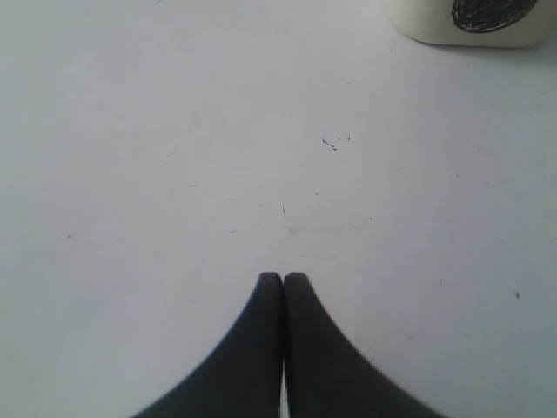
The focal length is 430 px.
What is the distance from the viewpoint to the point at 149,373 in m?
0.199

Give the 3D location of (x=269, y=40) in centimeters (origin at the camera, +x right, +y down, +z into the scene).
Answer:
(-0.7, -13.7, 39.4)

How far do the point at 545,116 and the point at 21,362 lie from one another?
380 millimetres

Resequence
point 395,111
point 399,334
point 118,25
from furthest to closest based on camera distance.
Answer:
point 118,25
point 395,111
point 399,334

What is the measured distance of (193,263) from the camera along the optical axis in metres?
0.237

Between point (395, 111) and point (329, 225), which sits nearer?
point (329, 225)

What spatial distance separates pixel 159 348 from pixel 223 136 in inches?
6.04

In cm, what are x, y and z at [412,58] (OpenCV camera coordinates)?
(12.0, -11.6, 38.2)

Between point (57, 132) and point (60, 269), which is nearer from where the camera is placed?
point (60, 269)

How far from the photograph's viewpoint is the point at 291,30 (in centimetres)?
40.5

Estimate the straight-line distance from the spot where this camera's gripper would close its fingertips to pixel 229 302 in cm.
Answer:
11.0

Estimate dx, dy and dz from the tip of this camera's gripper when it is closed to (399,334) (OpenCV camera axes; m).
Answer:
(0.060, 0.041, 0.097)

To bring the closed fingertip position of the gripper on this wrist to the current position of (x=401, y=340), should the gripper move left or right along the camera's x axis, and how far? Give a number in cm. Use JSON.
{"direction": "right", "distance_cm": 6.0}

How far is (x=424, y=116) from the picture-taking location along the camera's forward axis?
13.05 inches

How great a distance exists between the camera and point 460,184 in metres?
0.287

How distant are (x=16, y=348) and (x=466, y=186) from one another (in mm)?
272

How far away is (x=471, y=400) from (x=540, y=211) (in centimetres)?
13.7

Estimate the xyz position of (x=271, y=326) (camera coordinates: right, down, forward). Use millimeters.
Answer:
(-1, 28, 87)

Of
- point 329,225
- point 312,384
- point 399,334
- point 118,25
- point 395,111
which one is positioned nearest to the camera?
point 312,384

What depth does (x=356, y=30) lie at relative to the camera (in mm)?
408

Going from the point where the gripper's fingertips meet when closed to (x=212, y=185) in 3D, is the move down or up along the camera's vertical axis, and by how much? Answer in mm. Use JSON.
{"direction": "up", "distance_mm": 34}

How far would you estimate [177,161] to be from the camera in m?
0.288

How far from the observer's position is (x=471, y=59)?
384 mm

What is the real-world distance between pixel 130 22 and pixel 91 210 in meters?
0.226

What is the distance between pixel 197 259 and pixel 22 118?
0.178 m

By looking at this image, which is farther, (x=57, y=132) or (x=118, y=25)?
(x=118, y=25)

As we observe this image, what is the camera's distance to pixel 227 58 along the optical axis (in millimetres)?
372
